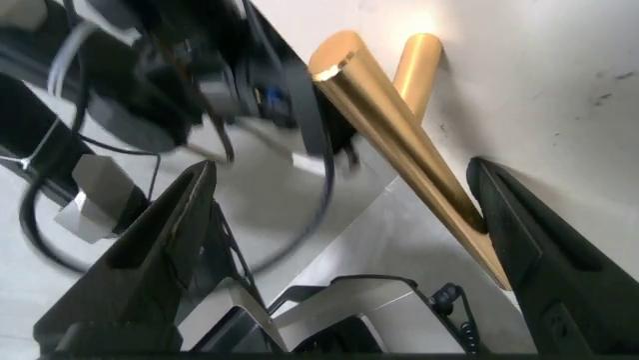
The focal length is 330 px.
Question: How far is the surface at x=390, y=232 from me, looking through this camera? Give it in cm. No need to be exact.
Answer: 88

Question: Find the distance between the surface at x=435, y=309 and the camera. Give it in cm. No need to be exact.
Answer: 63

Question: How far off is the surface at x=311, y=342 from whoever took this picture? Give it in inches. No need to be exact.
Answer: 27

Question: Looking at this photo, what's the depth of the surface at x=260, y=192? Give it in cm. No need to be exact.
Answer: 80

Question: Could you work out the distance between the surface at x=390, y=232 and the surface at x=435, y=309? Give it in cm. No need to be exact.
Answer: 27

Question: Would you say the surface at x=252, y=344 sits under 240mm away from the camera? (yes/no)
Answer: no

